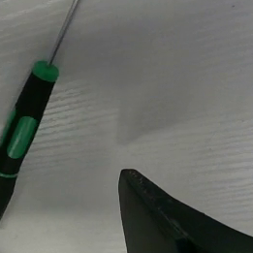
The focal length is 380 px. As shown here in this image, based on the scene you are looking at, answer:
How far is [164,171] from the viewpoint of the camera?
0.171 metres

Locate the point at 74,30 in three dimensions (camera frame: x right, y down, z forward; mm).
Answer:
(-19, -34, 135)

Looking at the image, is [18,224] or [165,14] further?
[18,224]

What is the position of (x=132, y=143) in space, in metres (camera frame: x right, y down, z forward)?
(0.002, 0.007, 0.162)

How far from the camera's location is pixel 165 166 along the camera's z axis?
16.9 cm

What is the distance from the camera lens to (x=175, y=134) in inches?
6.32

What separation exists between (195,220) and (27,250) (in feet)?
0.431

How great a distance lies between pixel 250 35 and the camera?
14.0 cm

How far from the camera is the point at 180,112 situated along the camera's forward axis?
155 millimetres

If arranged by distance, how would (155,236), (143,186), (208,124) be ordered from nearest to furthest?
(155,236), (143,186), (208,124)

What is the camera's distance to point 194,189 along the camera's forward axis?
177mm

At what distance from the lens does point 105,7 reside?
0.131m

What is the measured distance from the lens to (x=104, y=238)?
194 millimetres

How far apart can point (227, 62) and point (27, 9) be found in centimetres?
7.4

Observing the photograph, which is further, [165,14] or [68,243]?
[68,243]

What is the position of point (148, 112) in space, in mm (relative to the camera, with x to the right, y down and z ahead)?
(8, -6, 154)

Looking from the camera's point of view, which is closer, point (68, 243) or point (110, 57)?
point (110, 57)

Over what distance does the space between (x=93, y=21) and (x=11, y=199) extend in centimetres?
9.5

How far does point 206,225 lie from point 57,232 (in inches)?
4.58

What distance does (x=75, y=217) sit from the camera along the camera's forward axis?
185 mm

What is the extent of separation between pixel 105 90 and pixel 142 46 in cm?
2.2

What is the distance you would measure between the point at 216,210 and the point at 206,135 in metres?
0.043

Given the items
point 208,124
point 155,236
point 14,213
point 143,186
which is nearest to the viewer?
point 155,236
